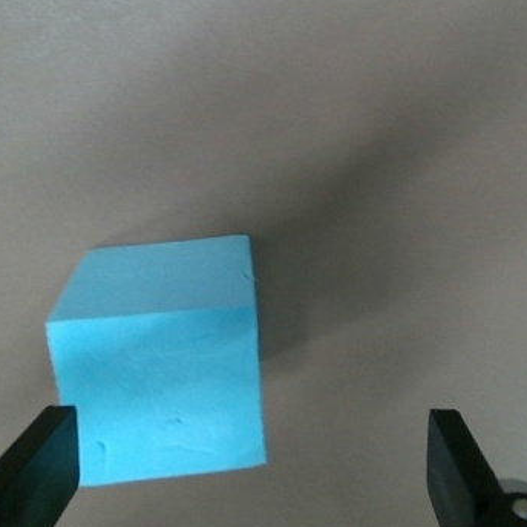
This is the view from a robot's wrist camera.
how much do we translate the arm in the plane normal to the approach direction to target the block at x=153, y=322
Give it in millimeters. Count right and down as positive.
-30, -25
How much more forward travel do the fingers need to be level with the block at x=153, y=322 in millimeters?
11
